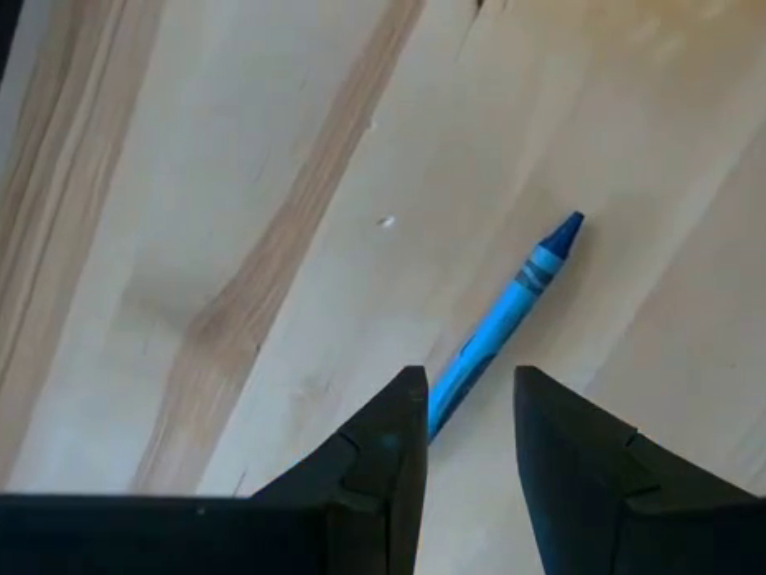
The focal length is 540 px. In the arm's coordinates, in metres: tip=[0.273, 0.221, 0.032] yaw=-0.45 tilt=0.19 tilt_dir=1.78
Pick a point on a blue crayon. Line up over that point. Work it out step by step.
Blue crayon: pixel (509, 317)
Spot straight below the gripper: (480, 341)
Error right in the image ~ 0.009 m
Error up in the image ~ 0.007 m
Image right, in the arm's axes = (cos(yaw), sin(yaw)) = (cos(-0.45), sin(-0.45)) = (0.900, -0.435)
Image up, in the arm's axes = (-sin(yaw), cos(yaw)) = (0.435, 0.900)
Move = error right * image right + error up * image up = 0.009 * (0.900, -0.435) + 0.007 * (0.435, 0.900) = (0.011, 0.002) m
New position = tip + move = (0.273, 0.221) + (0.011, 0.002) = (0.284, 0.223) m
Distance to move = sqrt(0.011**2 + 0.002**2) = 0.011 m
Lined up to begin with (within 0.02 m)? 0.011 < 0.02, so yes
